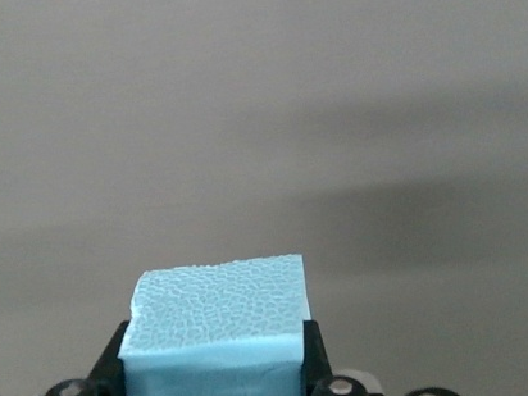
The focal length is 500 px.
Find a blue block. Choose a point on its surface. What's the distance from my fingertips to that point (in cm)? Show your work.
Where the fingertips would meet: pixel (220, 367), depth ≈ 16.4 cm
Blue block: pixel (212, 353), depth ≈ 12.3 cm
Forward = object depth − fingertip depth = 12.3 − 16.4 = -4.1 cm
Right of the fingertips ≈ 0.1 cm
Down from the fingertips ≈ -1.9 cm
Total distance = √(forward² + right² + down²) = √((-4.1)² + 0.1² + (-1.9)²) = 4.5 cm
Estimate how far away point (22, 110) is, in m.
0.403
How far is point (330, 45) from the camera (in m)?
0.378
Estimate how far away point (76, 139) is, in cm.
40.9
